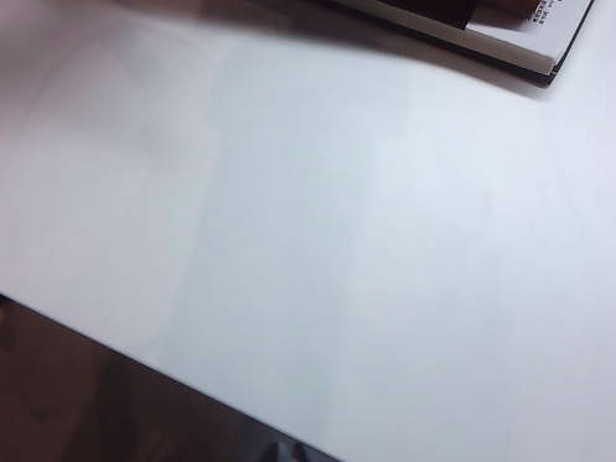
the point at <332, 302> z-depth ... 289 mm
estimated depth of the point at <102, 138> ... 347 mm
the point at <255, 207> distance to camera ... 313 mm
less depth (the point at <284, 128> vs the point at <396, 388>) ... the point at <396, 388>
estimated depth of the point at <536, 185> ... 286 mm
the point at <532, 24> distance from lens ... 289 mm
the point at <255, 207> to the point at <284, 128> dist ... 50 mm
